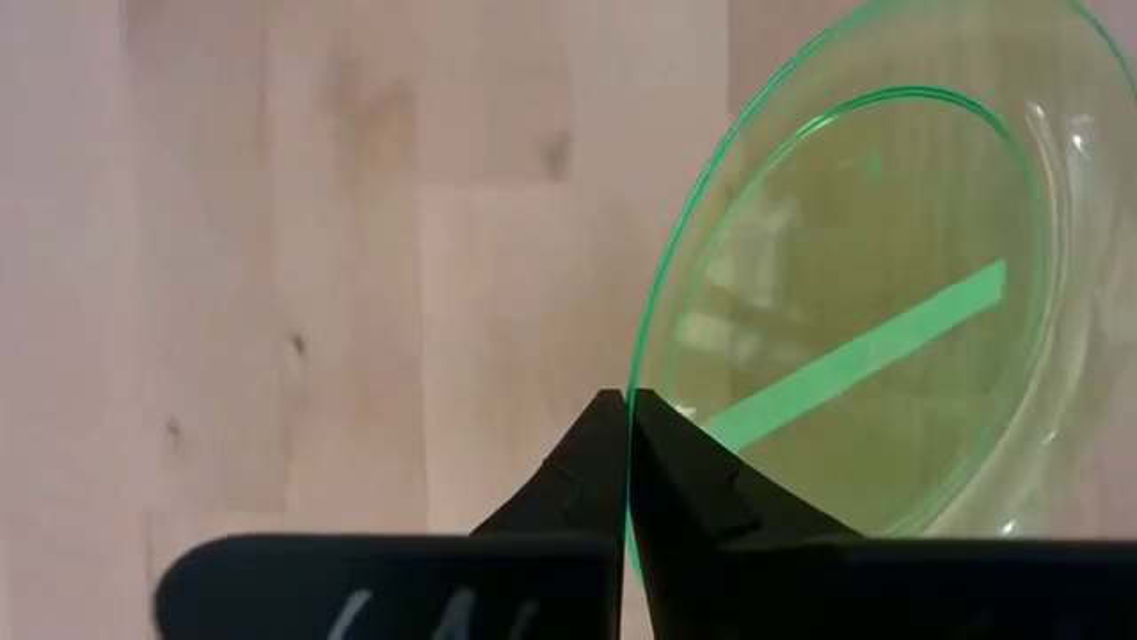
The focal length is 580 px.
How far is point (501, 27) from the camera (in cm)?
17.3
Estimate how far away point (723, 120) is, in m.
0.171
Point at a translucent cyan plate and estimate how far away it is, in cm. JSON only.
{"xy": [866, 304], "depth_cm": 17.0}
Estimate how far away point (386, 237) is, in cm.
17.8
